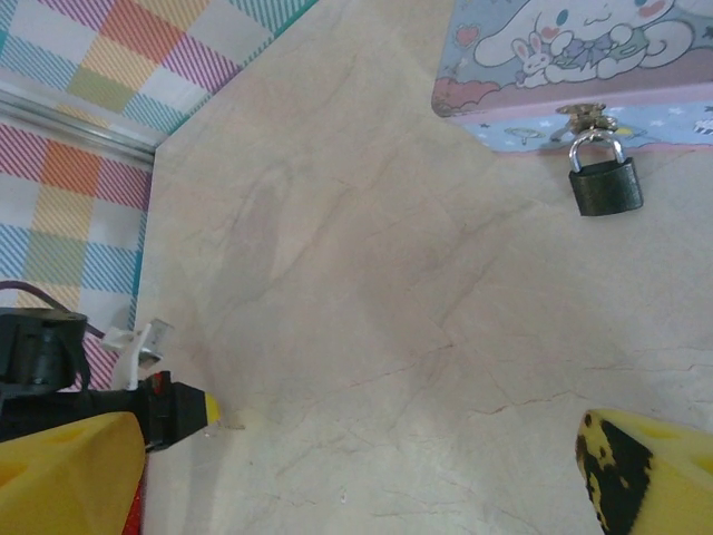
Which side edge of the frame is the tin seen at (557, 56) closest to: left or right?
right
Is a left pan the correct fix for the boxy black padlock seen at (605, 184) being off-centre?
no
